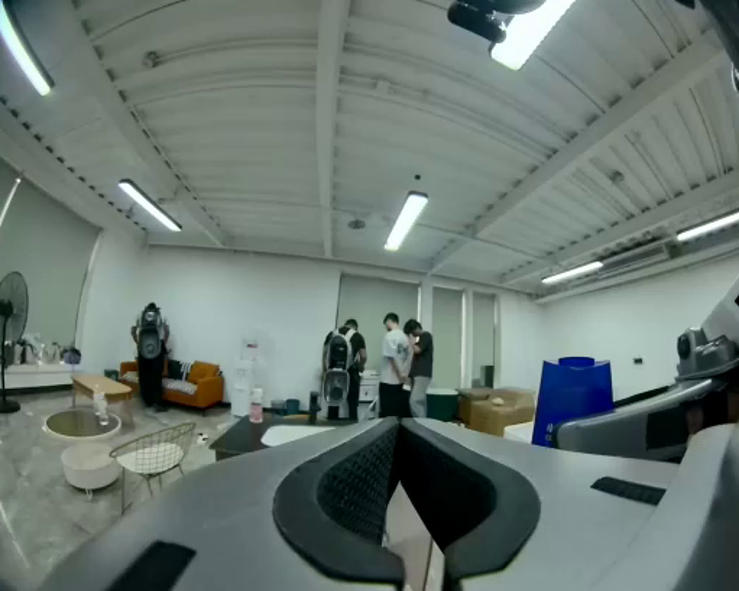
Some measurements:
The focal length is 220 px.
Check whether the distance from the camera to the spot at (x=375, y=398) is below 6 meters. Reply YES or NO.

YES

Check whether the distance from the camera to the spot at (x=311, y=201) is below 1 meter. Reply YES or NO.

NO

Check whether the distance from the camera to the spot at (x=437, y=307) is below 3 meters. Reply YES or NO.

NO

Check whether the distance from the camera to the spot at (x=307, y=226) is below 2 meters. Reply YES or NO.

NO

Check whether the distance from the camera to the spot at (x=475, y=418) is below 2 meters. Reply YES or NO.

NO

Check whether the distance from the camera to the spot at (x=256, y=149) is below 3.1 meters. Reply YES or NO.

YES

